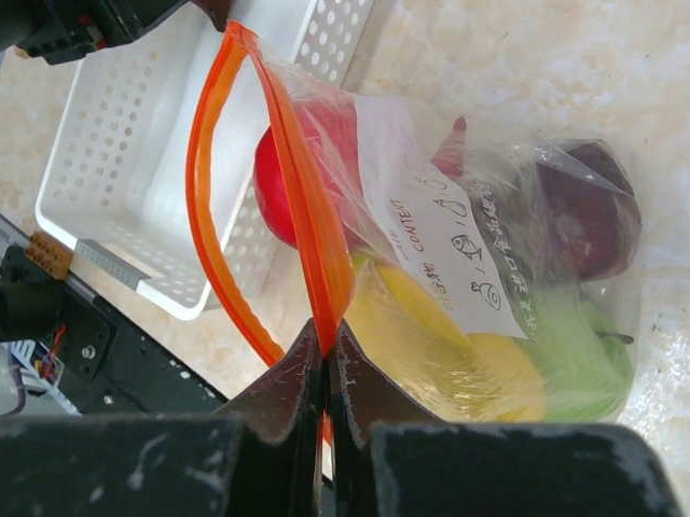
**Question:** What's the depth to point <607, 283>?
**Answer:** Estimated at 28.7cm.

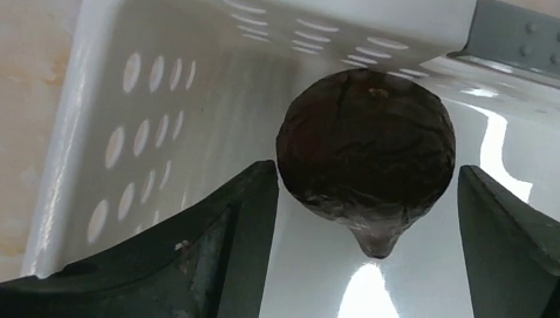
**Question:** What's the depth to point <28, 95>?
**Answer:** Estimated at 17.2cm.

